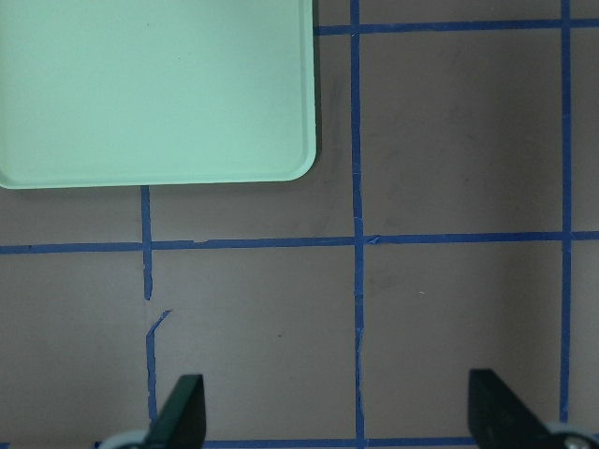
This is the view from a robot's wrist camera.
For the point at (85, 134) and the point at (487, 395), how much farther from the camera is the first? 14.3in
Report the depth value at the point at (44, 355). 20.1in
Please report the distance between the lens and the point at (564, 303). 19.8in
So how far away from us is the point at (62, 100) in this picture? 19.4in
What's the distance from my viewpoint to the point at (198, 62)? 19.2in
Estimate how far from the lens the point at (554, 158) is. 19.4in
